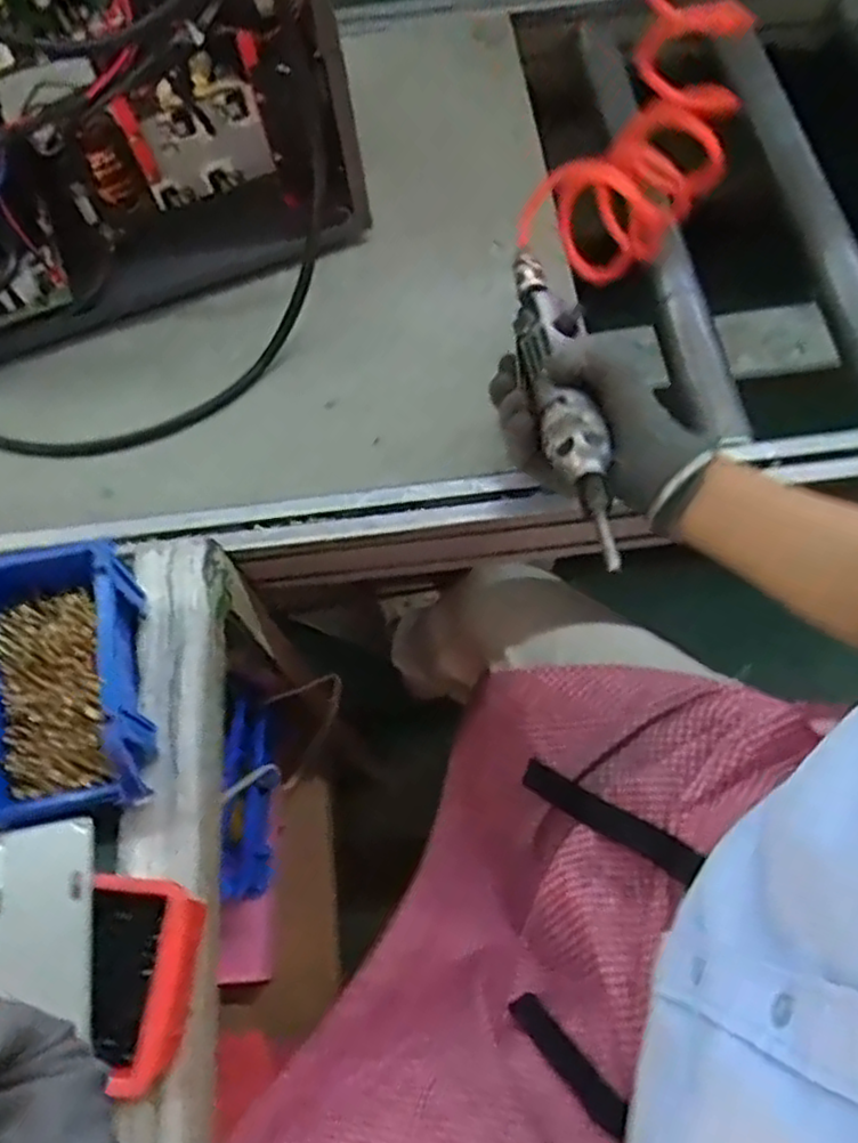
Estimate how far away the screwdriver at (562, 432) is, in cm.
53.6
